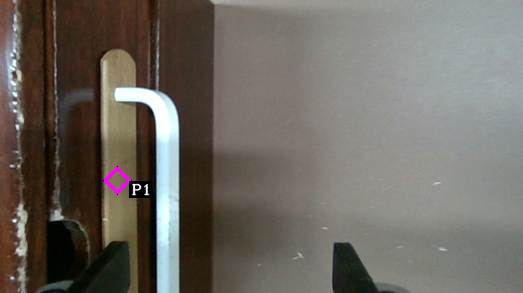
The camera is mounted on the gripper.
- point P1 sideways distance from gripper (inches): 2.3 to the left
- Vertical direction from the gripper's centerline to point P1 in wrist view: up
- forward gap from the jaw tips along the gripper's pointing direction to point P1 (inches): 0.7
